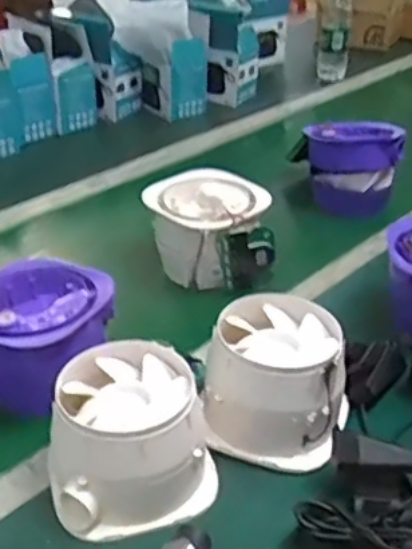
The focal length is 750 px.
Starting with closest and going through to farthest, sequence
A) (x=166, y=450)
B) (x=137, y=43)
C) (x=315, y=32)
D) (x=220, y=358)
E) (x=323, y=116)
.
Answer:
(x=166, y=450), (x=220, y=358), (x=137, y=43), (x=315, y=32), (x=323, y=116)

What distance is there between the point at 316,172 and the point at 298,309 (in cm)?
43.7

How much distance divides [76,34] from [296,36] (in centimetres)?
61.5

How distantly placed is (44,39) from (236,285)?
0.616 meters

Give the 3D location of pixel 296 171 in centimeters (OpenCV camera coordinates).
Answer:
(14.1, -16.2, 117.4)

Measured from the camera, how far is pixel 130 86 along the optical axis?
4.512ft

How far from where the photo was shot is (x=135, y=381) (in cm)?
65.3

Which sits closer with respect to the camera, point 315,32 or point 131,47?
point 131,47

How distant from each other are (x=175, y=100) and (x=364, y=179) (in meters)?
0.470

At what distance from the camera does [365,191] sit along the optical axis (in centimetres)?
105.0

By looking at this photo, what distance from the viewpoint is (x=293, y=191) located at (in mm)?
1170

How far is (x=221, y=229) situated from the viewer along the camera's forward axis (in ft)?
2.848

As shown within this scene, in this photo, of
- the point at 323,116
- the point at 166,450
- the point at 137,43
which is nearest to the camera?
the point at 166,450

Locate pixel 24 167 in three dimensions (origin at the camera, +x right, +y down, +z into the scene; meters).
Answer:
(-0.309, -0.183, 1.276)

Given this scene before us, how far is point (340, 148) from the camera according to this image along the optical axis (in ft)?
3.492

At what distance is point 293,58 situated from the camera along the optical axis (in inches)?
67.07

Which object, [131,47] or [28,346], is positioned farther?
[131,47]

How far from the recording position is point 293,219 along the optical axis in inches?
46.76

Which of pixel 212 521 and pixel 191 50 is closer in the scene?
pixel 212 521

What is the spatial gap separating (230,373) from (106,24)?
86.6cm

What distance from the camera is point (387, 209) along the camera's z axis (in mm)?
1055

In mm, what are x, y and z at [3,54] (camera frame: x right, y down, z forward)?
(-332, -362, 1215)

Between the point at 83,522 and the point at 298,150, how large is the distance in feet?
2.491
